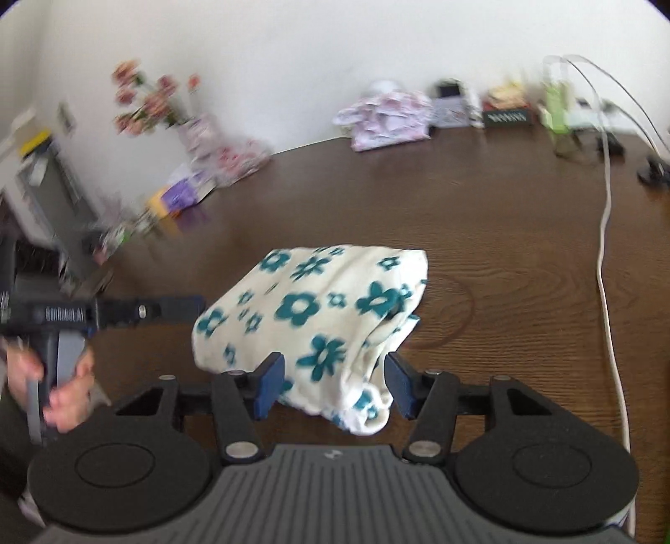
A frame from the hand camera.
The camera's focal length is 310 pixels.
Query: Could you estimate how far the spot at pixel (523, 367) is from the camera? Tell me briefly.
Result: The spot at pixel (523, 367) is at a depth of 16.7 cm.
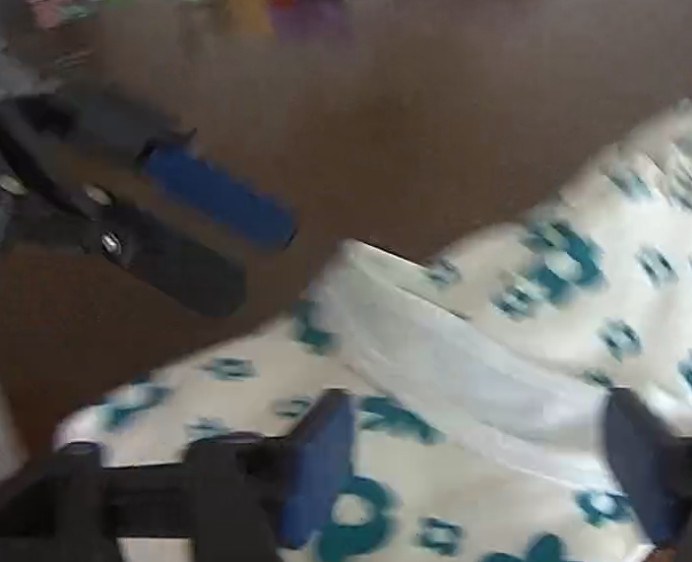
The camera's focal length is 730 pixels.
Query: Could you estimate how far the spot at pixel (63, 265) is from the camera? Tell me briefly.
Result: The spot at pixel (63, 265) is at a depth of 37.7 cm.
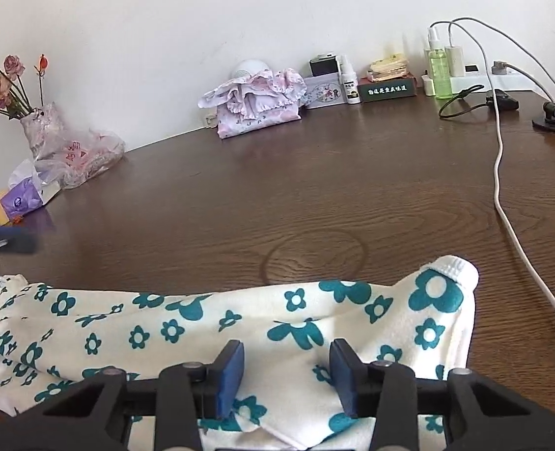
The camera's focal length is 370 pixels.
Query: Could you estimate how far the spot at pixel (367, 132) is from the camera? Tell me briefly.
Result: The spot at pixel (367, 132) is at a depth of 49.3 cm.
